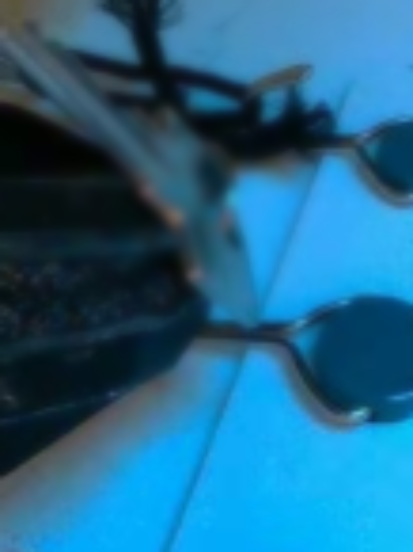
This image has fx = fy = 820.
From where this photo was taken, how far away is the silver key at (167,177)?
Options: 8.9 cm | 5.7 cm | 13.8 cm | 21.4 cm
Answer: 8.9 cm
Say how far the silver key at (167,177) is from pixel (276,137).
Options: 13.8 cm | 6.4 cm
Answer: 6.4 cm
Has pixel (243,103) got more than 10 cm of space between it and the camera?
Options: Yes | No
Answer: Yes
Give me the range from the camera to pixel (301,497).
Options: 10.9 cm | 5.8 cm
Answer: 10.9 cm
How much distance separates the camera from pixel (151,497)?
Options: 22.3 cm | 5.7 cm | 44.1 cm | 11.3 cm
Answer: 11.3 cm
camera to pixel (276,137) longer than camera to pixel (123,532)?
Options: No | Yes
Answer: Yes
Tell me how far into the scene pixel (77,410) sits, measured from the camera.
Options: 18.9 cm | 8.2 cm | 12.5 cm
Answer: 8.2 cm
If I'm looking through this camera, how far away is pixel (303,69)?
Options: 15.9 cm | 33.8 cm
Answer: 15.9 cm
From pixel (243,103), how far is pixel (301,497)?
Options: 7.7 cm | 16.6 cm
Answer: 7.7 cm
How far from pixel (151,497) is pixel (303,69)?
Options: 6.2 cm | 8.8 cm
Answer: 8.8 cm
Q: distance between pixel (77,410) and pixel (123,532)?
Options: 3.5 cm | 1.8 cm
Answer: 3.5 cm
